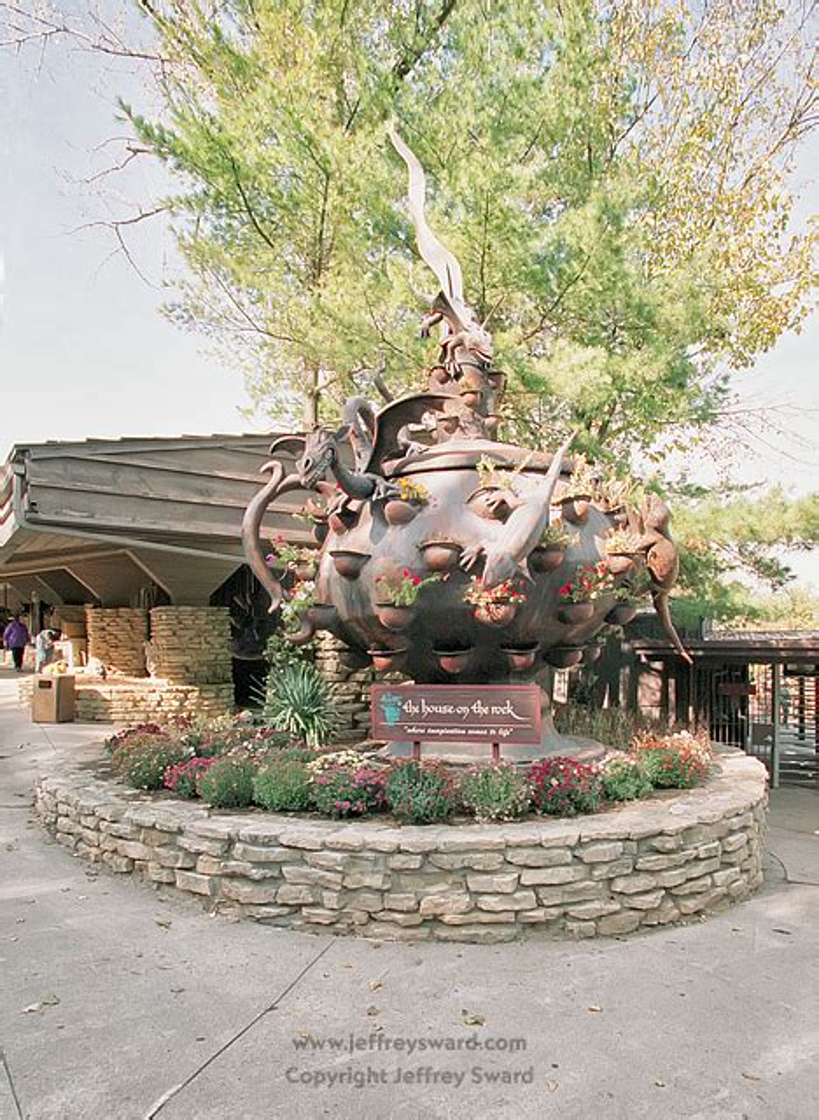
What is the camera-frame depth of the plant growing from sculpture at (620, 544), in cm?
718.0
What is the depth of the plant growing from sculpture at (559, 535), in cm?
664.1
